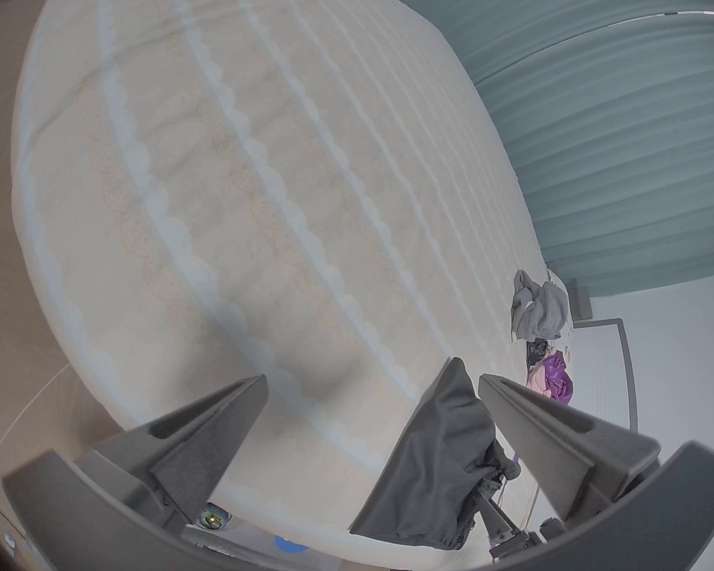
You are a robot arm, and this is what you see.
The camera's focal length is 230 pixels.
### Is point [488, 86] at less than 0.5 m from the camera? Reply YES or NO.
NO

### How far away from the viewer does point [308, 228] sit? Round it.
0.17 m

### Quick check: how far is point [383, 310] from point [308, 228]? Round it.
0.10 m

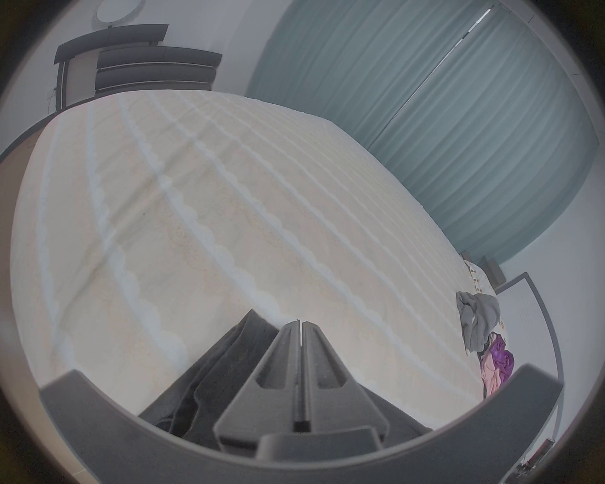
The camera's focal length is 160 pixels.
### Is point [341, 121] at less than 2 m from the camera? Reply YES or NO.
YES

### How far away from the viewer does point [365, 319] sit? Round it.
0.18 m

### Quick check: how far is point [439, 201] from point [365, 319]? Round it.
1.49 m

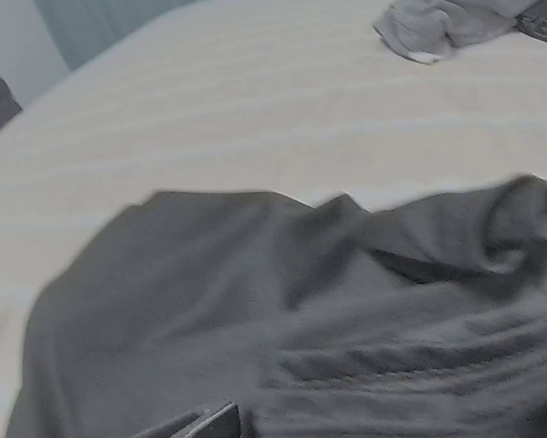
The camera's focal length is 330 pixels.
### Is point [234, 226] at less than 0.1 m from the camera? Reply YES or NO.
NO

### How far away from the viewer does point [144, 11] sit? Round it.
1.72 m

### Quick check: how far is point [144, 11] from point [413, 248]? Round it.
2.12 m

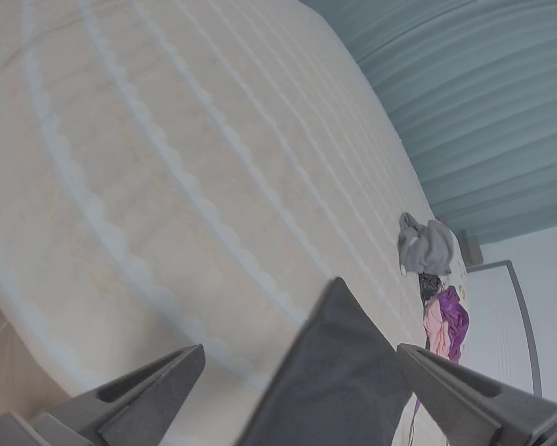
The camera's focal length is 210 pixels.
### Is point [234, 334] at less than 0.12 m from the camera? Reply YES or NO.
NO

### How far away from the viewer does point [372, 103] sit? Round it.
0.83 m

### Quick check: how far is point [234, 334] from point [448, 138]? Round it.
1.67 m

